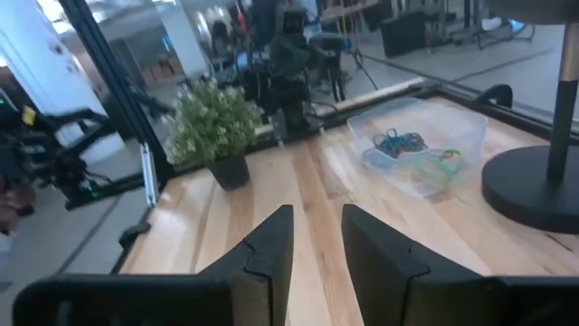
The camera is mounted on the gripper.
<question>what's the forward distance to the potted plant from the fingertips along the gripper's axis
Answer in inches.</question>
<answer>around 16.2 in</answer>
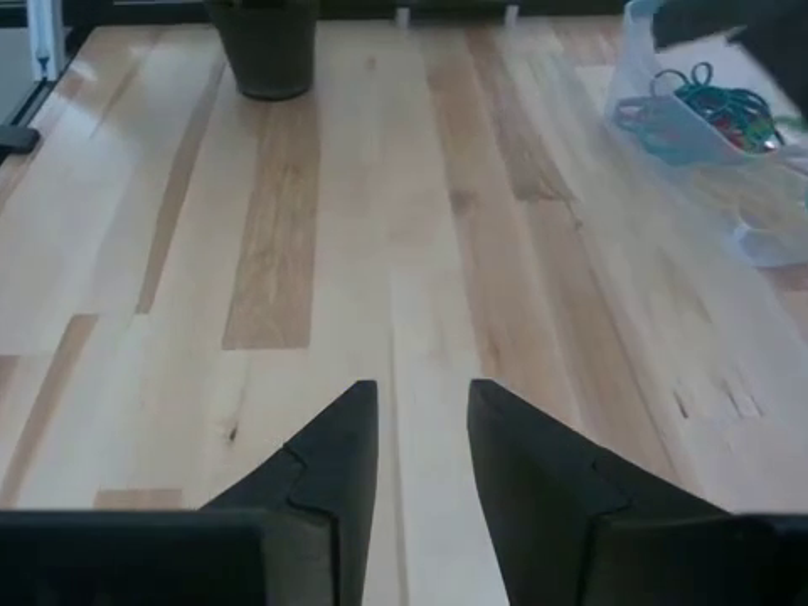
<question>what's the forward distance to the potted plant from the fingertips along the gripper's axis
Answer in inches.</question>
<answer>around 13.3 in</answer>
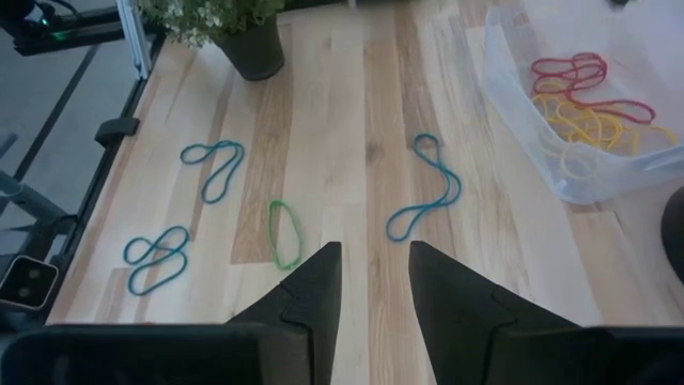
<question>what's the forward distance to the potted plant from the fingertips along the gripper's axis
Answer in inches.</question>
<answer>around 12.0 in</answer>
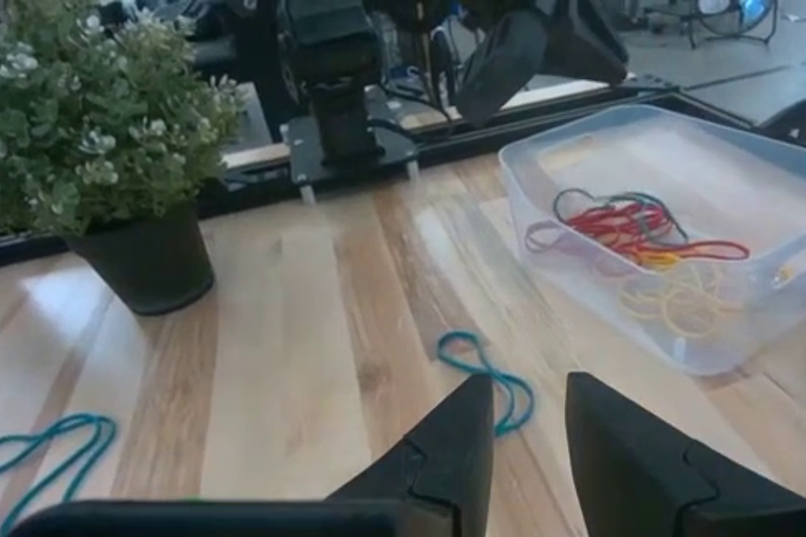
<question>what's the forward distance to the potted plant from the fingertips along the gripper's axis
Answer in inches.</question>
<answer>around 8.1 in</answer>
